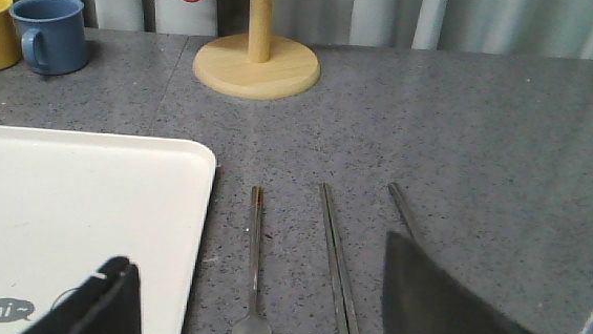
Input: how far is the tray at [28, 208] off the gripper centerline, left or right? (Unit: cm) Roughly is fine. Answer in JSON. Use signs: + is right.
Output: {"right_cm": -18}
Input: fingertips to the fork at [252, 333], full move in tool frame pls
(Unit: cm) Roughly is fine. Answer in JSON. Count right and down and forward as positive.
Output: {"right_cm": -1, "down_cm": 15, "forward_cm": 16}
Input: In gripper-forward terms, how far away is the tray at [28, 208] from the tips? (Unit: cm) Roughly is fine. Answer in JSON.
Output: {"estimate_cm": 26}
